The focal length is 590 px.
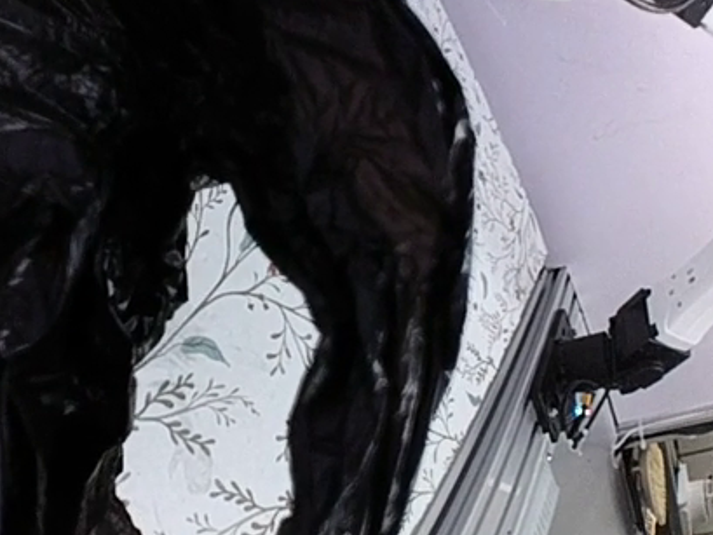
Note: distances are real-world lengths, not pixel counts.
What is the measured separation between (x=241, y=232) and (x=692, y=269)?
1.388 ft

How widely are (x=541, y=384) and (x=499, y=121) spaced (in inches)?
15.05

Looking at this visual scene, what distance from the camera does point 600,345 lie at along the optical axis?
600 mm

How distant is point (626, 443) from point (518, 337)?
16.93 inches

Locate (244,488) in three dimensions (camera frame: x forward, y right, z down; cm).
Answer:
(24.5, -4.8, 9.7)

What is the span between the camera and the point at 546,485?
54.4 cm

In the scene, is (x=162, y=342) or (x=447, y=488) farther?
(x=447, y=488)

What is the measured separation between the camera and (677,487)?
1253mm

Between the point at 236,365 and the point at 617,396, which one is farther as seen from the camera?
the point at 617,396

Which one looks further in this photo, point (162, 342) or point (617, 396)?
point (617, 396)

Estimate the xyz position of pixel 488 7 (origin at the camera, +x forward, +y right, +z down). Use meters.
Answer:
(0.738, 0.183, -0.348)

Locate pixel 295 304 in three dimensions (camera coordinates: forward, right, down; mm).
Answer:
(307, -32, 19)

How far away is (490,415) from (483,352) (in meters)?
0.054

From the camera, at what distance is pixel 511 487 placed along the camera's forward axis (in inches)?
18.64

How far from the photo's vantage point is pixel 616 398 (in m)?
0.855

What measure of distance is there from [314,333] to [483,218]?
324 mm

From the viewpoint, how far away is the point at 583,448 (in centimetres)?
67.7

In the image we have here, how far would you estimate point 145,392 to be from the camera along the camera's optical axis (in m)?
0.217

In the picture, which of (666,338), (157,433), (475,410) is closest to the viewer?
(157,433)

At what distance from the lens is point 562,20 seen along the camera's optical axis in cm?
70.3

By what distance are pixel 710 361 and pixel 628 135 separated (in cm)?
35.3

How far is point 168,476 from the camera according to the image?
0.215m

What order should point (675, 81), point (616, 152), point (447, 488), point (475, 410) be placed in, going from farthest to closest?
point (616, 152) → point (675, 81) → point (475, 410) → point (447, 488)
